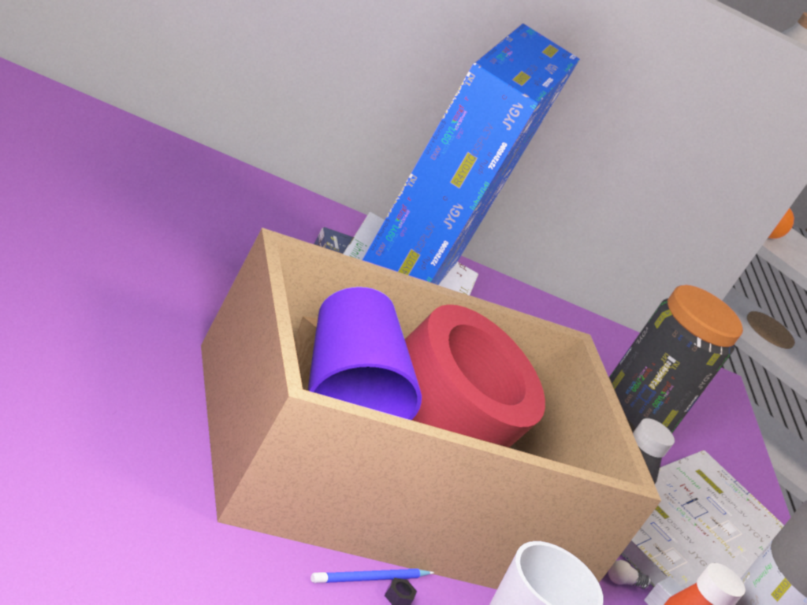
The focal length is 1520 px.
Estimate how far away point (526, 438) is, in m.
1.293
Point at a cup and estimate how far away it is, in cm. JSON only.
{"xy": [361, 342], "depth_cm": 105.1}
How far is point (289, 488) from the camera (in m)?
1.042
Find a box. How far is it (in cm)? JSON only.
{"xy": [471, 155], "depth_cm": 120.4}
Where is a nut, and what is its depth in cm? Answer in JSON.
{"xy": [400, 592], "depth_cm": 108.2}
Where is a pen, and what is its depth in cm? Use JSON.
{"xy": [367, 575], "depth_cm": 107.1}
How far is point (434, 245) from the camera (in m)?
1.243
